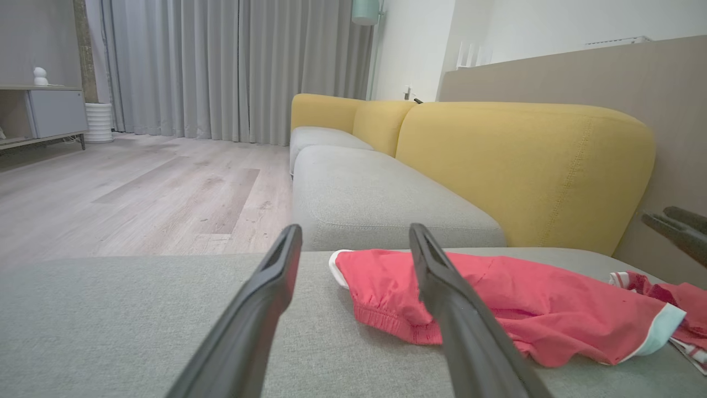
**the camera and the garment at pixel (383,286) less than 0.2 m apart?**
No

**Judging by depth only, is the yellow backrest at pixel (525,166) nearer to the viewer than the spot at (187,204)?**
Yes

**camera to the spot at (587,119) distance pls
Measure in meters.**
0.632 m

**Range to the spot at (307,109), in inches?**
109.1 in

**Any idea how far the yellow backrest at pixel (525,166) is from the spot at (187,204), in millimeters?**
1511 mm

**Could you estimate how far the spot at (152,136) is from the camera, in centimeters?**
302.8 cm

